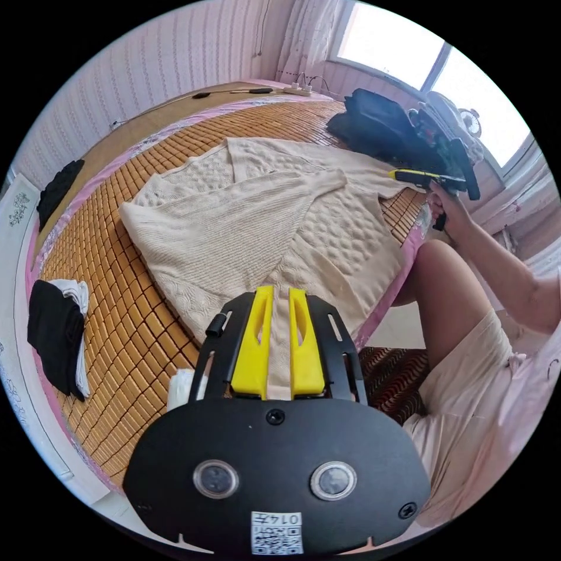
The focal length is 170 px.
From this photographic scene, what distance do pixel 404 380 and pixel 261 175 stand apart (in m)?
0.65

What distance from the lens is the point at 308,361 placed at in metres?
0.07

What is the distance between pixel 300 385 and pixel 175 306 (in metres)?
0.25

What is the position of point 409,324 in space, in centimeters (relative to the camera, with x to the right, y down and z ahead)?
(86.5, 28.5, 88.2)

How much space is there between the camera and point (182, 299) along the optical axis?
0.782 ft

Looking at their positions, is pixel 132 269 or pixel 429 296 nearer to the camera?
pixel 132 269

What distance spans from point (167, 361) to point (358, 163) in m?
0.70

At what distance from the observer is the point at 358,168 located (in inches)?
16.31

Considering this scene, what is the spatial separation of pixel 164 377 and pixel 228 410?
0.848 feet

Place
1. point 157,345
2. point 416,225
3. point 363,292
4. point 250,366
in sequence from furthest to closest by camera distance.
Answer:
point 416,225 → point 363,292 → point 157,345 → point 250,366

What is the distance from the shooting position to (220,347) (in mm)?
73

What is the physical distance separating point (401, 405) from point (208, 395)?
1.513 feet

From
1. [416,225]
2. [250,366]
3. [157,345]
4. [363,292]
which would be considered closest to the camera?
[250,366]

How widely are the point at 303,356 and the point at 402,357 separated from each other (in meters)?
0.54

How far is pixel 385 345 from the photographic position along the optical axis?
823 millimetres

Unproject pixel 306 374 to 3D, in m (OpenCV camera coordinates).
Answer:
(0.011, 0.040, 0.064)

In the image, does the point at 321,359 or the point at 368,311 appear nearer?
the point at 321,359

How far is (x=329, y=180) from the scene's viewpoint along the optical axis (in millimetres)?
367

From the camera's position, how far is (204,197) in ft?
1.02

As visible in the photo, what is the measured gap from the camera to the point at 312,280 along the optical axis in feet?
0.89

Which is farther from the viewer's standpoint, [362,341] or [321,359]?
[362,341]

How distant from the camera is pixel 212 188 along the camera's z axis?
0.33 metres

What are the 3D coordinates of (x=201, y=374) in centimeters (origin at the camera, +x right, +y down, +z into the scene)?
(-3.5, 4.1, 6.2)
